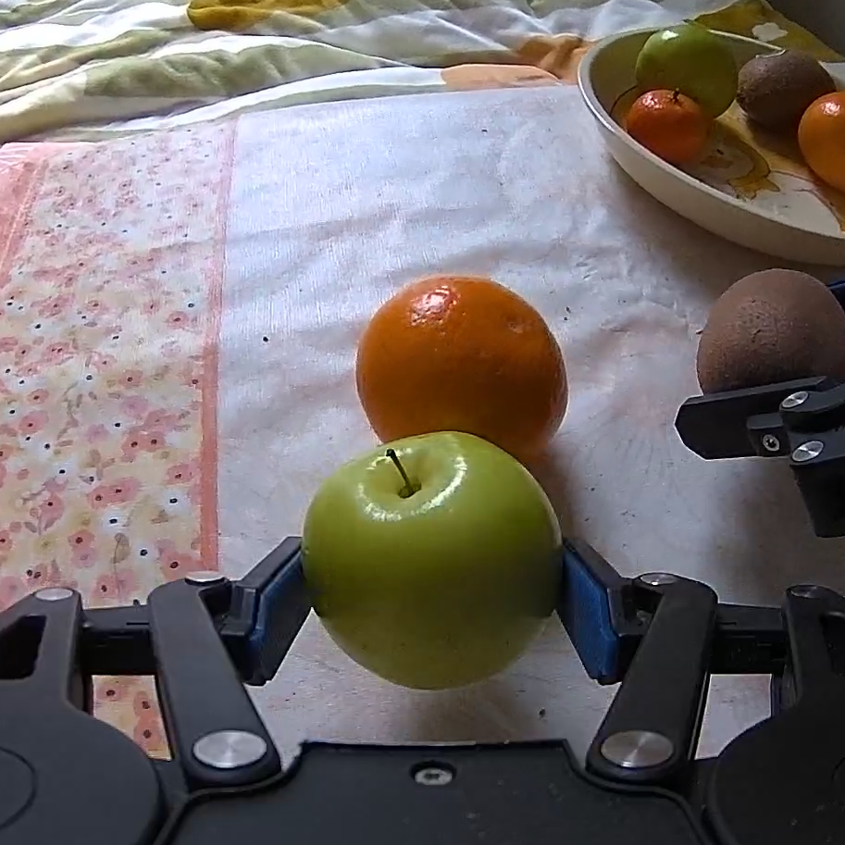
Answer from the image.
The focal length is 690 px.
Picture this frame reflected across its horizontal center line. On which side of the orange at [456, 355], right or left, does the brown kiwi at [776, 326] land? Right
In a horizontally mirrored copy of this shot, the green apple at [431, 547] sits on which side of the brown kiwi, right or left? Right
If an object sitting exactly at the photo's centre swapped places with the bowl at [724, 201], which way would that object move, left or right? Right
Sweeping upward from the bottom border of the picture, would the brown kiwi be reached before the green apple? No
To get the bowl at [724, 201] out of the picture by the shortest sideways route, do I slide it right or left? Right
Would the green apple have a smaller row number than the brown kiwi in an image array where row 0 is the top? No
